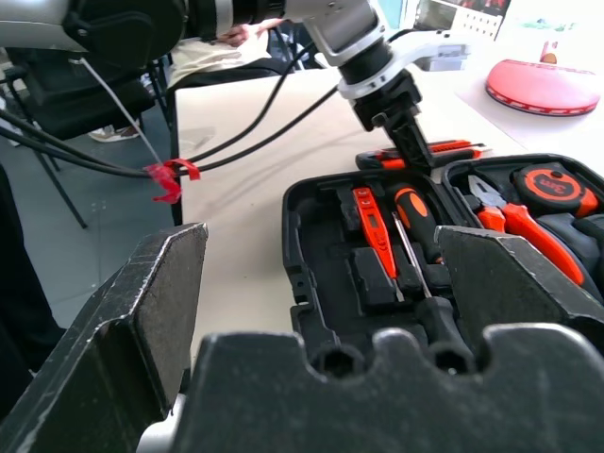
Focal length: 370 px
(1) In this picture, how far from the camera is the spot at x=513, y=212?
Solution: 0.300m
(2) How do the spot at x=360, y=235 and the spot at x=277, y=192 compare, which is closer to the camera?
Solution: the spot at x=360, y=235
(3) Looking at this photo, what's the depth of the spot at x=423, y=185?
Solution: 0.335m
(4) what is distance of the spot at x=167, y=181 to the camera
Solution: 0.363m
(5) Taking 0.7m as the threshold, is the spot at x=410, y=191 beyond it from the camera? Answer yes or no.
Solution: no
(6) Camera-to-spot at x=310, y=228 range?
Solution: 0.322m
